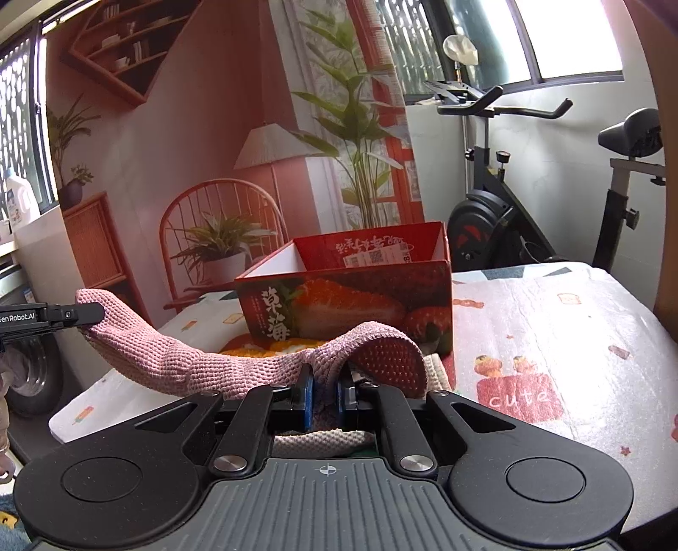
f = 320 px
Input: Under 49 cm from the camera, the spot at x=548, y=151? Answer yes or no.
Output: no
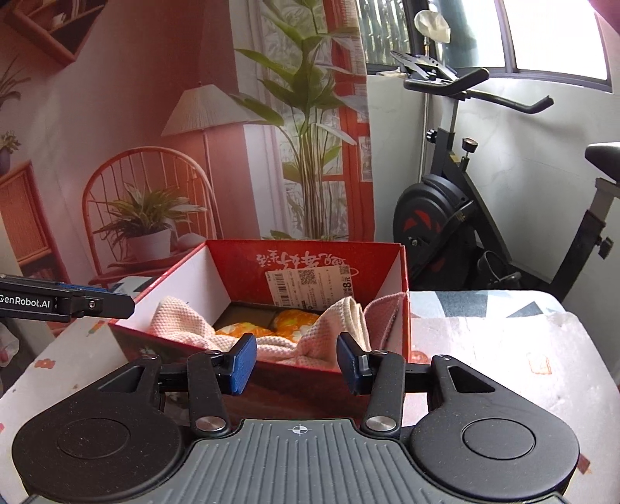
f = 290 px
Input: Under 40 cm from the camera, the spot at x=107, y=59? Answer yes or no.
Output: no
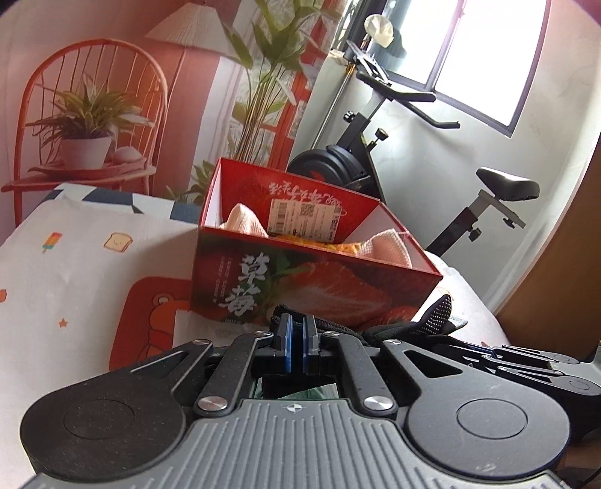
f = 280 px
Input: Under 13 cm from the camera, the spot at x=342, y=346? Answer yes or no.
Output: yes
